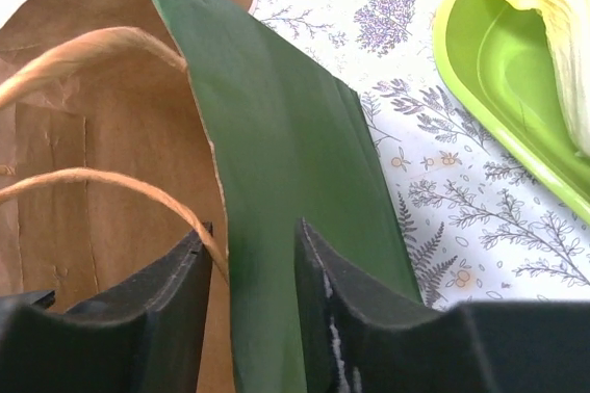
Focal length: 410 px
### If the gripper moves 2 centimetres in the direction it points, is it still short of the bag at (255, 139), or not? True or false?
True.

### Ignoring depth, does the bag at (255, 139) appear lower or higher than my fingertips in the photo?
Higher.

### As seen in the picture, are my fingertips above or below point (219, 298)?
Above.

